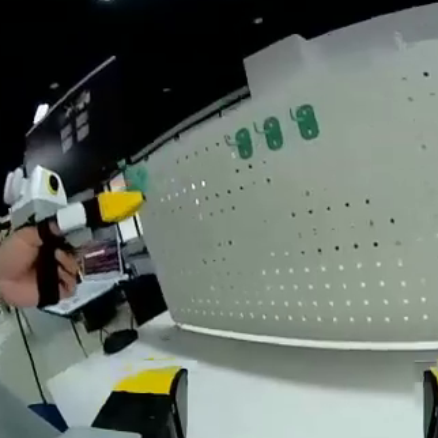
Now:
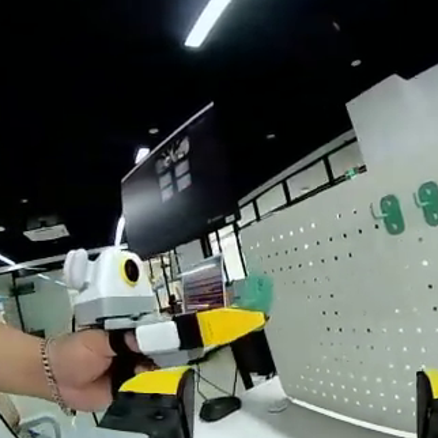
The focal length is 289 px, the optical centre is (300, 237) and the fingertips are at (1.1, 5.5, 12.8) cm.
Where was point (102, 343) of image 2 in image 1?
[33, 235]
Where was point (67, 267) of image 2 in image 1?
[8, 186]
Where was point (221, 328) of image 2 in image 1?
[114, 206]
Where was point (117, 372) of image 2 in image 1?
[42, 262]
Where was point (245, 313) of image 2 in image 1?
[130, 194]
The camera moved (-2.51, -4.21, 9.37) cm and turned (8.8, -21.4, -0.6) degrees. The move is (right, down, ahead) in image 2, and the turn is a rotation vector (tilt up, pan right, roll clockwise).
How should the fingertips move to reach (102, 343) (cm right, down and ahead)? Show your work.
Same point in image 1: (33, 235)
Lens distortion: too large to triangulate
Depth ≈ 18.5 cm
Right of the camera ≈ -16.4 cm
Down from the camera ≈ 8.7 cm
From the fingertips = (right, down, depth) - fingertips = (-16.4, 8.7, 18.5) - (1.1, 5.5, 12.8) = (-17.5, 3.2, 5.7) cm
If I closed now, would that point be between the fingertips? no
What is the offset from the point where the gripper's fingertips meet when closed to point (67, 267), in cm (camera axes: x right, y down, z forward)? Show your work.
Same point in image 1: (8, 186)
Lens distortion: too large to triangulate
Depth ≈ 19.9 cm
Right of the camera ≈ -21.4 cm
Down from the camera ≈ 2.7 cm
From the fingertips = (right, down, depth) - fingertips = (-21.4, 2.7, 19.9) - (1.1, 5.5, 12.8) = (-22.5, -2.8, 7.1) cm
If I closed now, would that point be between the fingertips? no
